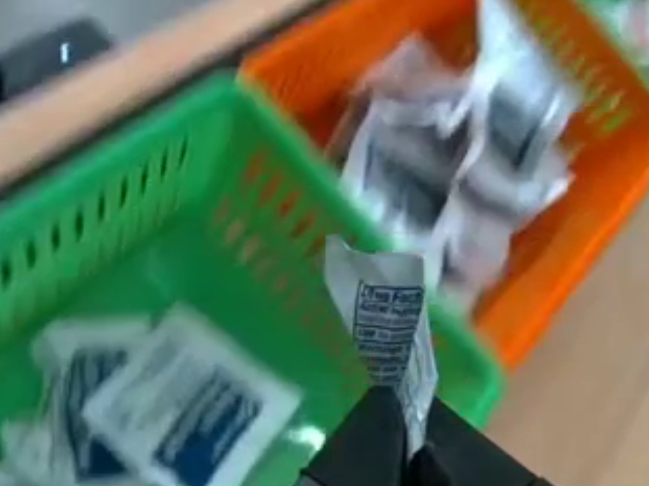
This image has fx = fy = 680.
<question>Judging by the image, how wide do you think the white packet located at 190,411 is, in centimeters?</question>
<answer>4.5 centimetres</answer>
<question>What's the z-distance of the orange basket located at 307,67 from the camera, in centimeters?</question>
<answer>20.9 centimetres</answer>
<question>The white packet located at 190,411 — depth, in centimeters?</question>
<answer>19.1 centimetres</answer>
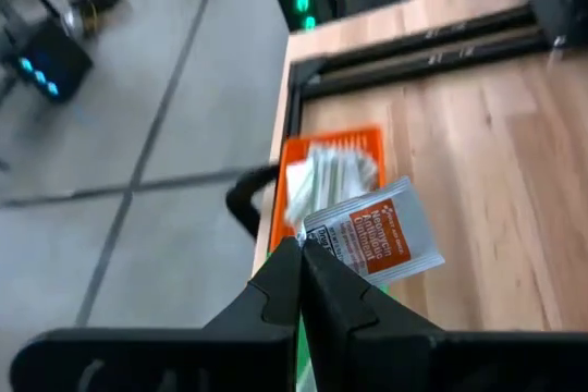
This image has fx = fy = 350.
<question>Judging by the image, how wide do you think the orange label is, in centimeters?</question>
<answer>1.4 centimetres</answer>
<question>What's the z-distance of the orange label from the camera, in centimeters?</question>
<answer>10.9 centimetres</answer>
<question>The white antiseptic packet located at 371,229 — depth, in centimeters?</question>
<answer>10.9 centimetres</answer>
